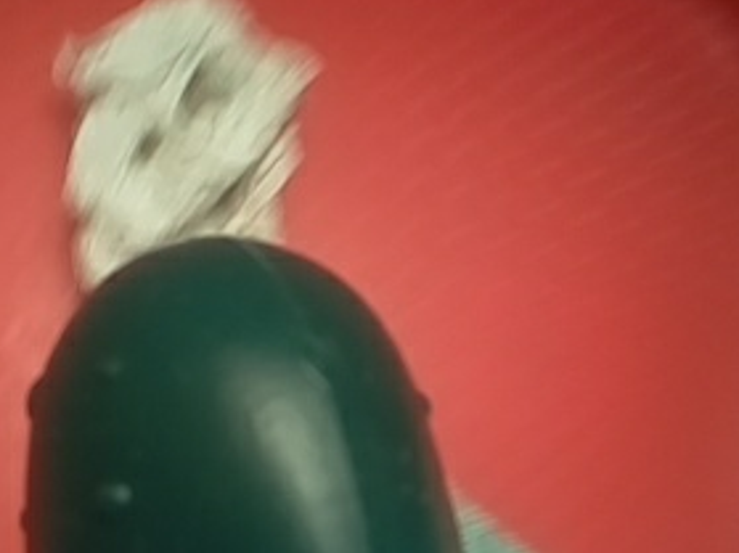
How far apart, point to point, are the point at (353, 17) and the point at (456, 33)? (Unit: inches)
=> 1.0 inches
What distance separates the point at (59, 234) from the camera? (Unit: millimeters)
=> 185 millimeters from the camera.
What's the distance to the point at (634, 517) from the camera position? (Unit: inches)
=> Maybe 8.1 inches.
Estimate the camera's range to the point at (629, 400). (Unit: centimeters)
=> 21.4 centimeters.
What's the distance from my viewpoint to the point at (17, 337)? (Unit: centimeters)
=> 17.6 centimeters or so.
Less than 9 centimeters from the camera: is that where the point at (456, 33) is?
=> Nope
